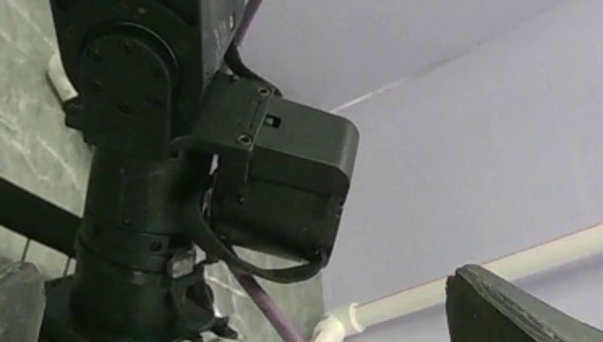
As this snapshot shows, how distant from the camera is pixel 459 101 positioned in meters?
0.855

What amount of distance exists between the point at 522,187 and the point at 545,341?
0.683 metres

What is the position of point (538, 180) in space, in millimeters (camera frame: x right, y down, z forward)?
(247, 11, 746)

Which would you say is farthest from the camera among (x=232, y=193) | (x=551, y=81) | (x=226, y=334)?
(x=551, y=81)

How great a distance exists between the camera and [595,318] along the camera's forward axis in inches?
25.66

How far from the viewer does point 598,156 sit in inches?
28.33

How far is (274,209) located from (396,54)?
0.616 metres

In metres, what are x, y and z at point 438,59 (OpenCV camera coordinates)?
(0.171, -0.139, 0.895)

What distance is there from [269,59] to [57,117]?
1.121 feet

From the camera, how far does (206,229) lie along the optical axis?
0.311 m

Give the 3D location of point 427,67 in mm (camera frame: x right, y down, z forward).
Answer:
(158, -131, 905)

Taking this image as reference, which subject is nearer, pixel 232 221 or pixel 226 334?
pixel 232 221

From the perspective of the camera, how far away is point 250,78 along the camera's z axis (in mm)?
321

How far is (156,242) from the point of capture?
0.306 meters

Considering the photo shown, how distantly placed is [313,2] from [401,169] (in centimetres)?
22.4

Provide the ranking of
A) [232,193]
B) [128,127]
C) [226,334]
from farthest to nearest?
1. [226,334]
2. [232,193]
3. [128,127]

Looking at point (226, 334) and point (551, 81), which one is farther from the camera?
point (551, 81)

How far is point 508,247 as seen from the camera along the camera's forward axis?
73.2 cm

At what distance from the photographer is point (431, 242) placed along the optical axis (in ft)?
2.588

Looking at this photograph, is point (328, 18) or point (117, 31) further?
point (328, 18)

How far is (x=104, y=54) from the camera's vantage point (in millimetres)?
253

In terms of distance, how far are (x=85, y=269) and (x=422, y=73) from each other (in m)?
0.664

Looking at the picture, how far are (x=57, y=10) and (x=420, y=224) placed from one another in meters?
0.612
